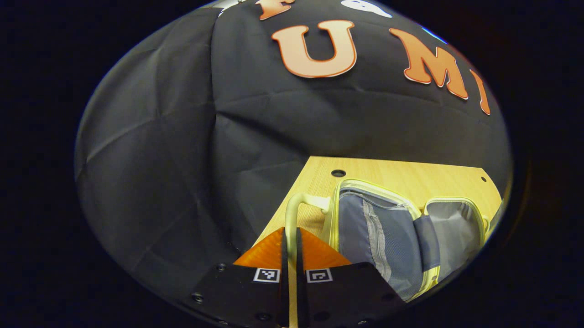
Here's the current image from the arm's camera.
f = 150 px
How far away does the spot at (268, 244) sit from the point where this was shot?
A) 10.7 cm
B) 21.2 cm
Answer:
A) 10.7 cm
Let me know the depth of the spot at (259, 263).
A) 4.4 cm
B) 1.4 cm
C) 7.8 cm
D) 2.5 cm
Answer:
C) 7.8 cm
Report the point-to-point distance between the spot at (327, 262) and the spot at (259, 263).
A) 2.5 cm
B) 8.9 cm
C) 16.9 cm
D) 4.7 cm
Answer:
D) 4.7 cm
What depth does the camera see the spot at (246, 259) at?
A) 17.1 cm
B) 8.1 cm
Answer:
B) 8.1 cm
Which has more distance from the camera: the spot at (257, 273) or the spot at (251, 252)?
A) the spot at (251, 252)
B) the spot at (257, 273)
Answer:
A) the spot at (251, 252)
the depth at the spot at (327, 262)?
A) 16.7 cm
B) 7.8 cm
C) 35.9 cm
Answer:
B) 7.8 cm
